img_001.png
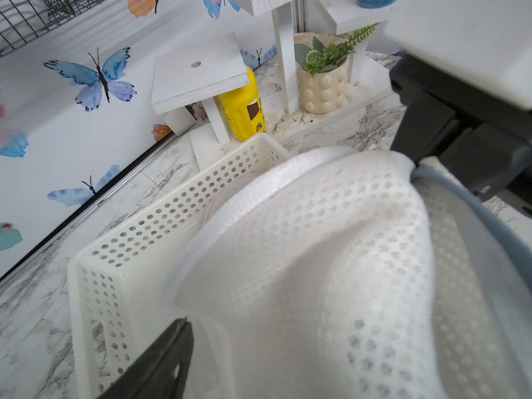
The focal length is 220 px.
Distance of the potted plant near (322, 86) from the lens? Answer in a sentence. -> The picture puts the potted plant near (322, 86) at a depth of 421 millimeters.
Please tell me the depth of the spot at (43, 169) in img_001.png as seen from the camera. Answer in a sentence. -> From where the picture was taken, the spot at (43, 169) in img_001.png is about 431 millimeters away.
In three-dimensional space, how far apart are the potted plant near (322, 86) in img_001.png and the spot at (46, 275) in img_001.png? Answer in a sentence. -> The Euclidean distance from the potted plant near (322, 86) in img_001.png to the spot at (46, 275) in img_001.png measures 600 millimeters.
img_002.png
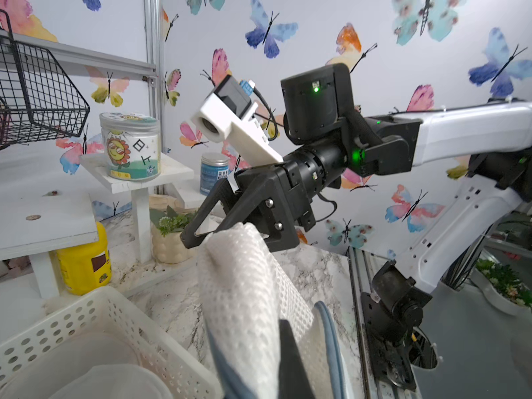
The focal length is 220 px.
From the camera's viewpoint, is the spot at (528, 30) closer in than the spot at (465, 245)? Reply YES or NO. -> NO
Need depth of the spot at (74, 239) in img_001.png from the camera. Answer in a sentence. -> The distance between the lens and the spot at (74, 239) in img_001.png is 439 millimeters.
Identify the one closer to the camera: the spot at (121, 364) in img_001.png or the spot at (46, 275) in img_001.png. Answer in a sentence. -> Comparing how far the spot at (121, 364) in img_001.png and the spot at (46, 275) in img_001.png are from the camera, the nearer is the spot at (121, 364) in img_001.png.
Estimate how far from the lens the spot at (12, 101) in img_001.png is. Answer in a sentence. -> The camera sees the spot at (12, 101) in img_001.png at a depth of 371 millimeters.
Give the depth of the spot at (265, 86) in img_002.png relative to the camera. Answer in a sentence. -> The spot at (265, 86) in img_002.png appears at a camera distance of 673 millimeters.
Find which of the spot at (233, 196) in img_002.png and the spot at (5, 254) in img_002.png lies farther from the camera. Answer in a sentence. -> Of the spot at (233, 196) in img_002.png and the spot at (5, 254) in img_002.png, the more distant from the viewpoint is the spot at (5, 254) in img_002.png.
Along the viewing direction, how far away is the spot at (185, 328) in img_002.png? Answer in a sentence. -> The picture puts the spot at (185, 328) in img_002.png at a depth of 411 millimeters.
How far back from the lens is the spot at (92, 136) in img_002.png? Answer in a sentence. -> The distance between the camera and the spot at (92, 136) in img_002.png comes out to 590 millimeters.
